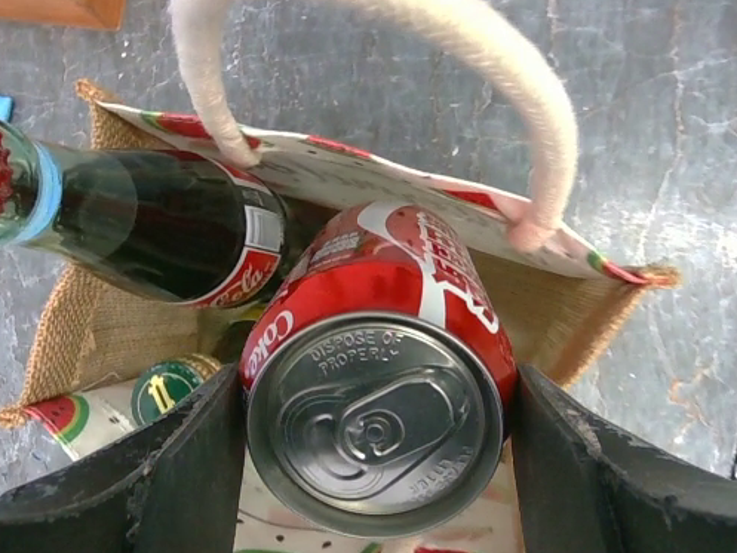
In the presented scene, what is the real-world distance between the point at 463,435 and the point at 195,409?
0.177 feet

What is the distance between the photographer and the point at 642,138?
324mm

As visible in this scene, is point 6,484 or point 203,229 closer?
point 203,229

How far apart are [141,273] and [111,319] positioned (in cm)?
8.1

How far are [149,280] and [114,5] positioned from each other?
270 millimetres

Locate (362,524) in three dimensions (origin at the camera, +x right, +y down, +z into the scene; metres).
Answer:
(-0.001, 0.055, 0.125)

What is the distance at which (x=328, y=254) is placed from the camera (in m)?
0.140

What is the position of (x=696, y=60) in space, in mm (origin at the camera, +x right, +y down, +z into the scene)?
(184, -122, 321)

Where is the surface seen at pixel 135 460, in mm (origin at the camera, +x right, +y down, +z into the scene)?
(-35, 28, 87)

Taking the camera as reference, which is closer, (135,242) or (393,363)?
(393,363)

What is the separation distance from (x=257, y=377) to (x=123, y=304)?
0.158 meters

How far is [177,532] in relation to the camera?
0.089 meters

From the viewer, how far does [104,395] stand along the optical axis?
24.4cm

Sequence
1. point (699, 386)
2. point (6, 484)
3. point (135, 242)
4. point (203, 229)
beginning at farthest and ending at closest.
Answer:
point (6, 484) → point (699, 386) → point (203, 229) → point (135, 242)

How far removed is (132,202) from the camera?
164mm

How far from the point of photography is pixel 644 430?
0.317 m

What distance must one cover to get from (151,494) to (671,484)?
7.0cm

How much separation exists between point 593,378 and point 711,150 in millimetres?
144

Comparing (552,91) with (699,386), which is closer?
(552,91)

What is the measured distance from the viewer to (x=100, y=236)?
0.157m

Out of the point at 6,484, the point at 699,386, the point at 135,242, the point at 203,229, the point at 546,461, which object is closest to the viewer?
the point at 546,461

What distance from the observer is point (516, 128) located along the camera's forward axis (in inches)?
13.24

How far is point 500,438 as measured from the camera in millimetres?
119
